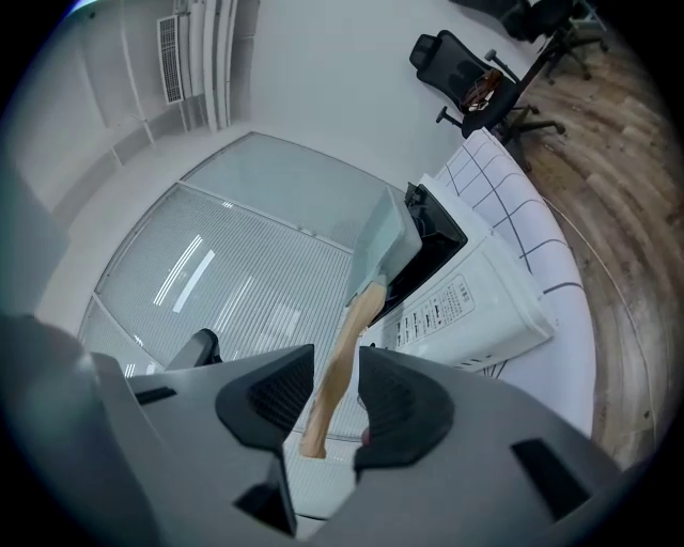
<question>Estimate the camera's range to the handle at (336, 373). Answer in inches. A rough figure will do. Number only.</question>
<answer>5</answer>
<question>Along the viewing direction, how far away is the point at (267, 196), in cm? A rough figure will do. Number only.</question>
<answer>108</answer>
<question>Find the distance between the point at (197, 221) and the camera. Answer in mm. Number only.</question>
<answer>876</answer>
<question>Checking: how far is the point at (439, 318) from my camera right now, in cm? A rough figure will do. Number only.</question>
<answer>13</answer>
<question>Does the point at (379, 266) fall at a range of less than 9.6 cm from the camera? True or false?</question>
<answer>false</answer>
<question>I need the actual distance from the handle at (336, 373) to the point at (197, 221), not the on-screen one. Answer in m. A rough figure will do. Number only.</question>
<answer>1.32</answer>
